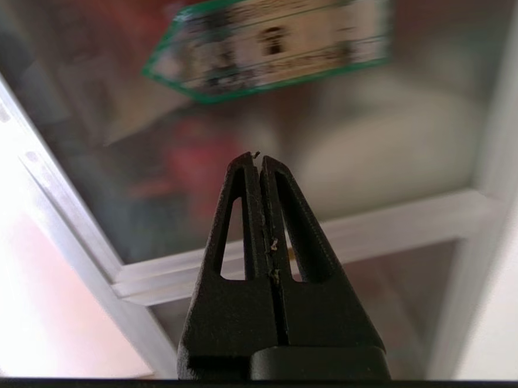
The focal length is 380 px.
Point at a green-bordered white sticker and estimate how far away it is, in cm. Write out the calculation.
Pixel: (293, 32)
Opposite edges: (144, 67), (390, 8)
Span in the image = √((390 - 144)² + (67 - 8)²) = 253 px
Real span ≈ 26.8 cm
Distance from the camera = focal length × real span / span in the image = 380 × 26.8 / 253 = 40.3 cm
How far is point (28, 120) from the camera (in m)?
0.438
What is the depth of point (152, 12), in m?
0.380
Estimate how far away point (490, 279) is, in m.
0.685
